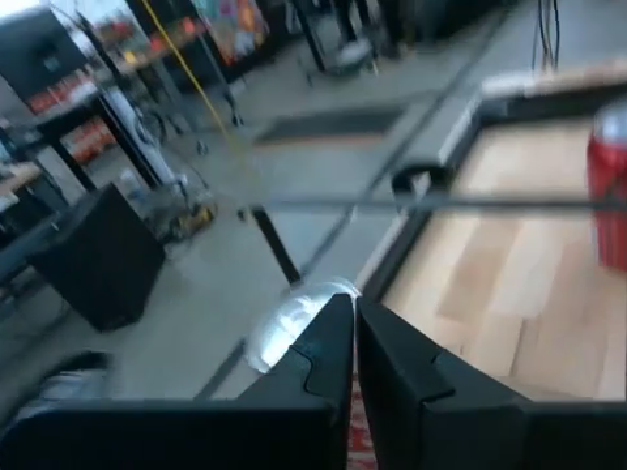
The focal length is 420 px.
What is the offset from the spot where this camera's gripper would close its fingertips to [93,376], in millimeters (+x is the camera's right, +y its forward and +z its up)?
(-95, 52, -35)

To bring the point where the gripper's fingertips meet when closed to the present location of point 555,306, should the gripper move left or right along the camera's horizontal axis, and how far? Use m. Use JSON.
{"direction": "right", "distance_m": 0.182}

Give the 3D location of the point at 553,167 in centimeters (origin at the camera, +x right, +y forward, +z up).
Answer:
(26.9, 47.1, 7.5)

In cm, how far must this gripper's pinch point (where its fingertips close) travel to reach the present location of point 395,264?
33.2

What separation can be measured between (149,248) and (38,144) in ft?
3.47

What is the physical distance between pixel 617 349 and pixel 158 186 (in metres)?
3.30

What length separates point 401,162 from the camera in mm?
2373

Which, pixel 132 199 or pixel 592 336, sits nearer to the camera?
pixel 592 336

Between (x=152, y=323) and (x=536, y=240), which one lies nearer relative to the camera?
(x=536, y=240)

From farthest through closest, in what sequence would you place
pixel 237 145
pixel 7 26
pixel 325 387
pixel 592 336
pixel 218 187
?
pixel 237 145 > pixel 218 187 > pixel 7 26 > pixel 592 336 > pixel 325 387

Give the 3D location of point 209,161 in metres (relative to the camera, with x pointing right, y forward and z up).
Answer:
(-0.906, 3.697, 0.643)

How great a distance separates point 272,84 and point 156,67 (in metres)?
1.54

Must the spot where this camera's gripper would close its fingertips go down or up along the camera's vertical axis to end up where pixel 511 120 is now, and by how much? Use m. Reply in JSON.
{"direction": "up", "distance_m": 0.174}

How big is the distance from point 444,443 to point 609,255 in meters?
0.35

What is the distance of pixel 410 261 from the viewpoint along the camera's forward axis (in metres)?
0.44

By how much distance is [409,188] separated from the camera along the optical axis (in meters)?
0.54

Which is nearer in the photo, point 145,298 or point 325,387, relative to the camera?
point 325,387

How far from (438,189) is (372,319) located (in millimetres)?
449

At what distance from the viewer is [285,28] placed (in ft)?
17.32

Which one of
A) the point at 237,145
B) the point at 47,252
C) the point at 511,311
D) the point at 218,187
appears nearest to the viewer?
the point at 511,311

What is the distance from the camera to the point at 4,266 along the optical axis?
6.696ft

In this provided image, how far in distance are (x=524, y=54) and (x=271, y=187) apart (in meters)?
1.99

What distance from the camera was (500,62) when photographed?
9.750 feet

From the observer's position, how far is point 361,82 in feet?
12.35

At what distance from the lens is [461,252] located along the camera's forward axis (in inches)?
16.66

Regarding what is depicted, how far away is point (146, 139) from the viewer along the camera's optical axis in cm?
305.9

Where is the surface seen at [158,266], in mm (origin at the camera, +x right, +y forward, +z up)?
(-907, 2475, -188)
